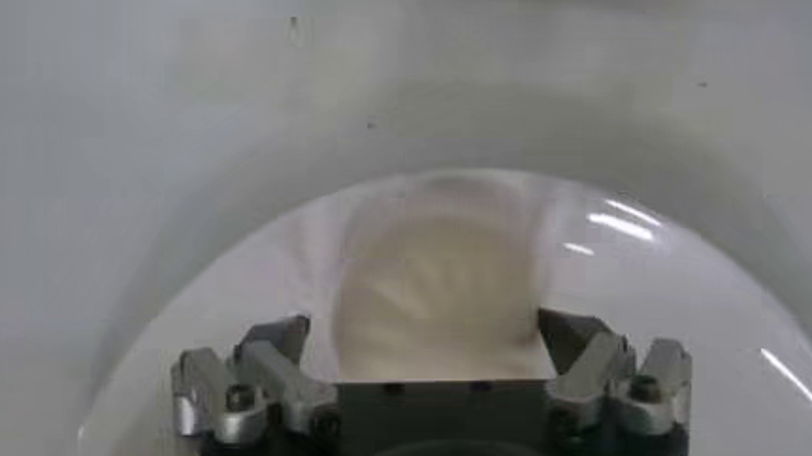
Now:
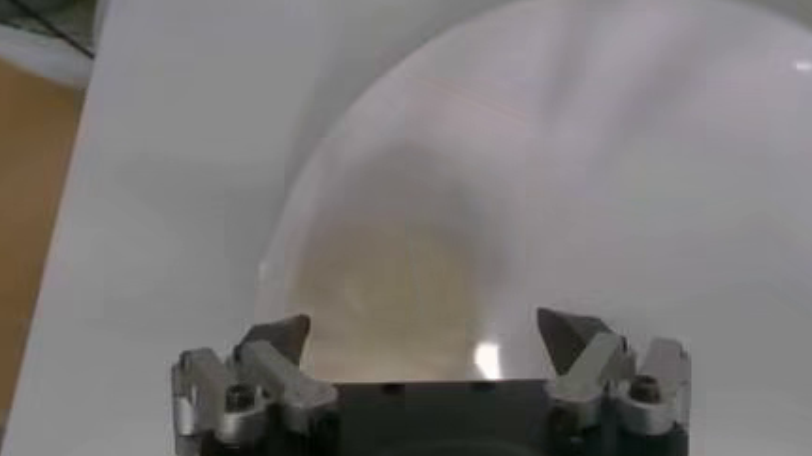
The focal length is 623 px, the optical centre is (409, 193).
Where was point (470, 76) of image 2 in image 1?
[288, 269]
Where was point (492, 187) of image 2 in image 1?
hidden
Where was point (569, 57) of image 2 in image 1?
[396, 237]
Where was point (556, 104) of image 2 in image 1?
[389, 289]
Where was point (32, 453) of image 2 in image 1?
out of view
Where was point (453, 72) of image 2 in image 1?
[269, 267]
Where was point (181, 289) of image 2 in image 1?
out of view
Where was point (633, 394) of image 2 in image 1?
on the gripper
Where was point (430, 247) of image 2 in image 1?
out of view
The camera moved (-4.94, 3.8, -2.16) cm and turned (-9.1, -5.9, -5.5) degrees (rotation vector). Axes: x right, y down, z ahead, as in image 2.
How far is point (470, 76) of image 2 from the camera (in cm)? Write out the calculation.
In image 1: (288, 269)
Lens distortion: small
Corrected for the turn = (288, 269) rotated by (9.1, 5.9, 5.5) degrees = (352, 161)
Parallax in x = 352 - 470 = -118 px
Pixels from centre = 352 - 409 = -57 px
Depth = (focal length · move right - pixels from centre · move ahead) / parallax = (623 · (-4.94) - (-57) · (-2.16)) / (-118) = (-3077.62 - 123.12) / (-118) = -3200.74 / (-118) = 27.1 cm
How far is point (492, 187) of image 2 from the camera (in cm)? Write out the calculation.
In image 1: hidden, so can't triangulate
Estimated depth ≈ 28.2 cm
